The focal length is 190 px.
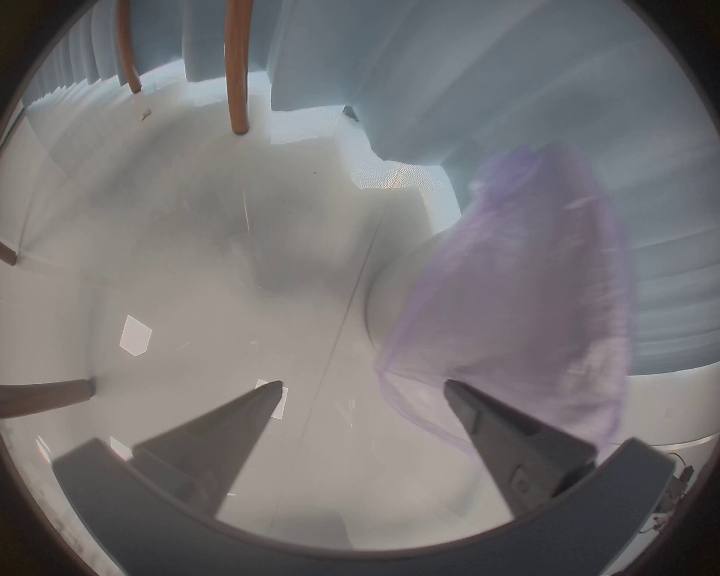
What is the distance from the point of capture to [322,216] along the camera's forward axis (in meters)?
0.257

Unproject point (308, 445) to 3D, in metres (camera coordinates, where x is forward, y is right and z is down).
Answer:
(0.238, -0.077, 0.235)

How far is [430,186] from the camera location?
1.156 ft

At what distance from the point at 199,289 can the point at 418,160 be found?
36.8cm

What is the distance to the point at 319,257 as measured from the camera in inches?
9.82

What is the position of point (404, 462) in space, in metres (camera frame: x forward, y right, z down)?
(0.287, 0.086, 0.329)

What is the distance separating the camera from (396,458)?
283mm

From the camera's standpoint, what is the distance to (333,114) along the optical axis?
0.942 ft

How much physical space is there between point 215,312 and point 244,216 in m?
0.125

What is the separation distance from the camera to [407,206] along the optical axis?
0.322 metres

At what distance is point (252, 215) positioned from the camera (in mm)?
221

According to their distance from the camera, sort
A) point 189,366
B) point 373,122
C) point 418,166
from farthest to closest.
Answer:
1. point 418,166
2. point 373,122
3. point 189,366

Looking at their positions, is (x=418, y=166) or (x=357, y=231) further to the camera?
(x=418, y=166)

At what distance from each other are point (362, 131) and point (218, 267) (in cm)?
34.3

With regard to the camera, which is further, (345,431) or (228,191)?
(345,431)

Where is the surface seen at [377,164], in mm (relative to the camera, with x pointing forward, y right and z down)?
(309, 32, -222)

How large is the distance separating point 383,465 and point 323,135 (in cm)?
58.6

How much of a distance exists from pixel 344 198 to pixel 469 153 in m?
0.229

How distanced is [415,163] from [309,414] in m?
0.426

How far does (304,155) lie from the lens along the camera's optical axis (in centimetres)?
25.7

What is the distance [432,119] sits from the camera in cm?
18.6

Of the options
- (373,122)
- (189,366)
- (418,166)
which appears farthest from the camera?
(418,166)
